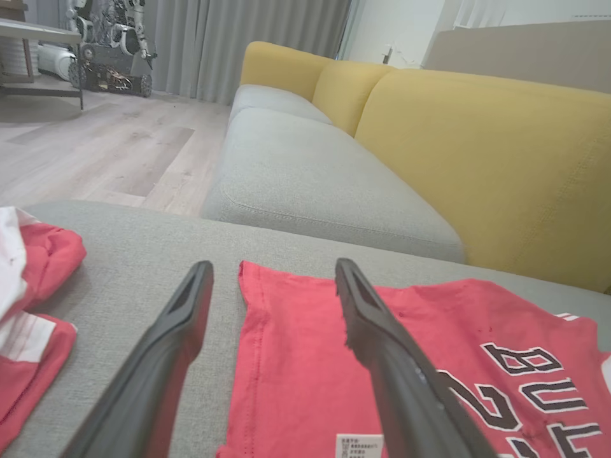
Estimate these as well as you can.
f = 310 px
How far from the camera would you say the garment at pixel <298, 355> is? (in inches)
9.2in.
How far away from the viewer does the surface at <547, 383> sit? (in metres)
0.259m.
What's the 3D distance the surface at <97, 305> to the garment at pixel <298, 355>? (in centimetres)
16.6cm.
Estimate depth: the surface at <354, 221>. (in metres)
0.622m.
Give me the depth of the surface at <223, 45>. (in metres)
3.235m.
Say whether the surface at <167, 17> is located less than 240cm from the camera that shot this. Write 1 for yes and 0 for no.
0
